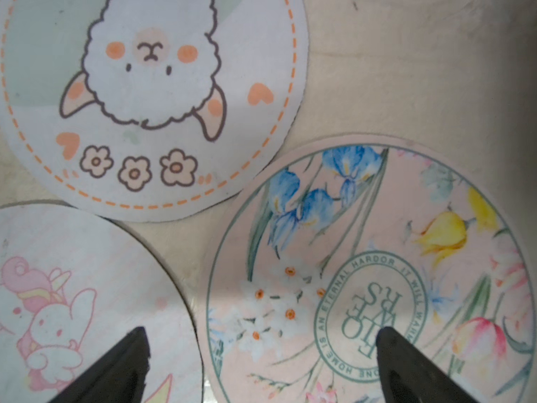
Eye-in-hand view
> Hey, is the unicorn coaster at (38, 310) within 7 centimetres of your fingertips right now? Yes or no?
No.
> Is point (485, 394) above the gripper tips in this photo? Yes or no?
No.
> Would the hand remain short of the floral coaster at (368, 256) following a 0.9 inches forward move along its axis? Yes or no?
Yes.
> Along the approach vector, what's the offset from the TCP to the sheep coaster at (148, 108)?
8.1 centimetres.
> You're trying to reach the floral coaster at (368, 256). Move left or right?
Right.
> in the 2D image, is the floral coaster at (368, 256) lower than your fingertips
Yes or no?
No.
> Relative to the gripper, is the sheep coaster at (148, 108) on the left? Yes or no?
Yes.
